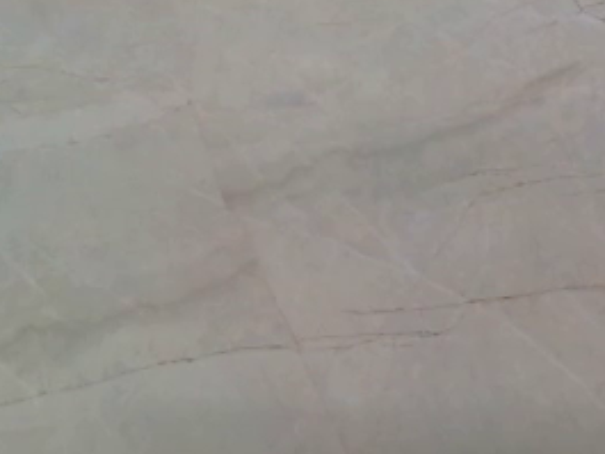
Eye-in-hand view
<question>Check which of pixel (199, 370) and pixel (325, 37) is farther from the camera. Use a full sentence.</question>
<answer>Looking at pixel (199, 370) and pixel (325, 37), the one further back is pixel (325, 37).</answer>
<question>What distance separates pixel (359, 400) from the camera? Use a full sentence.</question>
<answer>Pixel (359, 400) appears at a camera distance of 179 millimeters.</answer>
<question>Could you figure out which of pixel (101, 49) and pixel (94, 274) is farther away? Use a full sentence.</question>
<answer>Looking at pixel (101, 49) and pixel (94, 274), the one further back is pixel (101, 49).</answer>
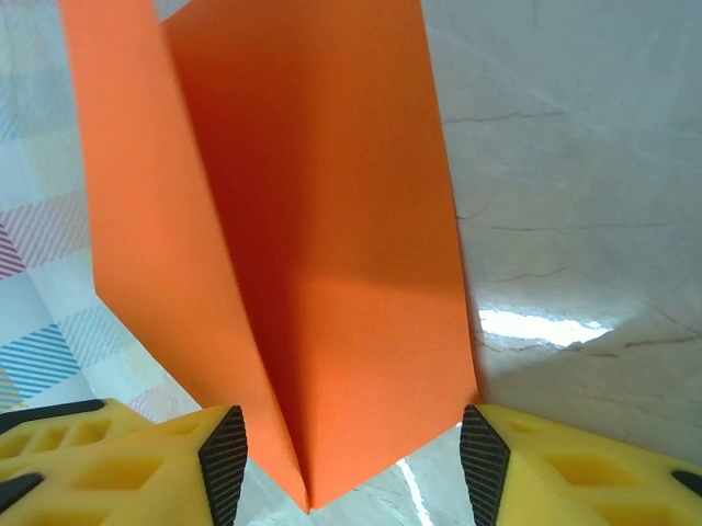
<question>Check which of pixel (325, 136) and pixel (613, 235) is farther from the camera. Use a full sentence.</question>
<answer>Looking at pixel (325, 136) and pixel (613, 235), the one further back is pixel (325, 136).</answer>
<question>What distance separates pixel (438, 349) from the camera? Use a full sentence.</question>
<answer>Pixel (438, 349) appears at a camera distance of 94 millimeters.</answer>
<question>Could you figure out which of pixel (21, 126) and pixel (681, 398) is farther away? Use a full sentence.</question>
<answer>Looking at pixel (21, 126) and pixel (681, 398), the one further back is pixel (21, 126).</answer>
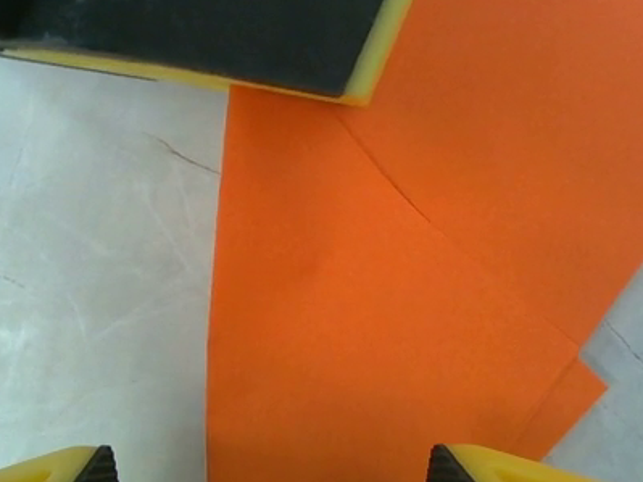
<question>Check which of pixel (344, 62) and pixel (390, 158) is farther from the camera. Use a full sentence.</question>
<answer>Looking at pixel (344, 62) and pixel (390, 158), the one further back is pixel (390, 158).</answer>
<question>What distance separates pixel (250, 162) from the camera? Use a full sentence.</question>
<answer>Pixel (250, 162) appears at a camera distance of 132 millimeters.</answer>
